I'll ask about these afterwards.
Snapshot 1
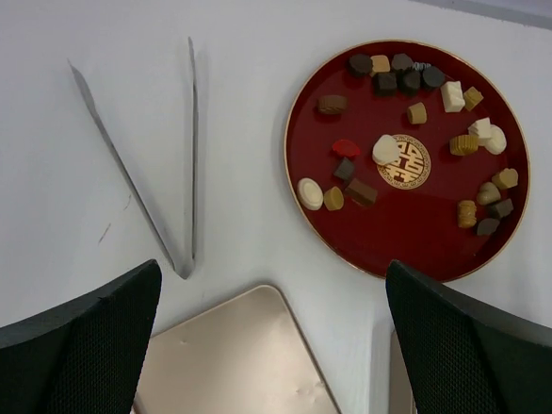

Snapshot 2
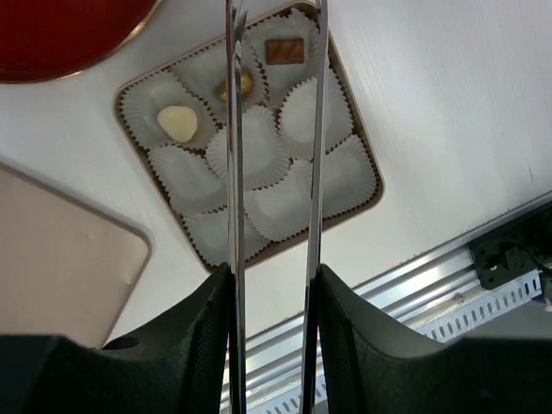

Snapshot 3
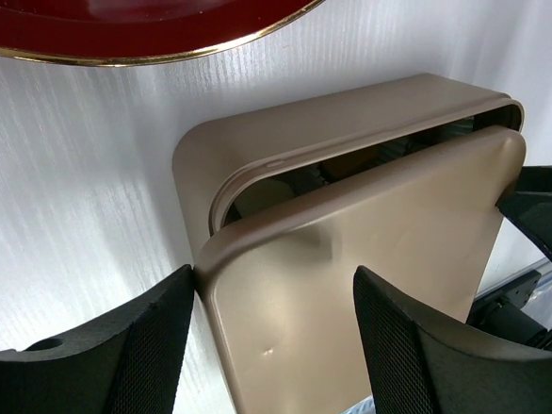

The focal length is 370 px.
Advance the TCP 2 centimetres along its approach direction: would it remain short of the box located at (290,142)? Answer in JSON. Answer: {"answer": true}
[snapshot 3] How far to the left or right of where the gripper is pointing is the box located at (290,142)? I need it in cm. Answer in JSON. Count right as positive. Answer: {"right_cm": 0.7}
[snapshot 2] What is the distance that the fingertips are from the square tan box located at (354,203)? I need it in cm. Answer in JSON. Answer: {"answer_cm": 22.8}
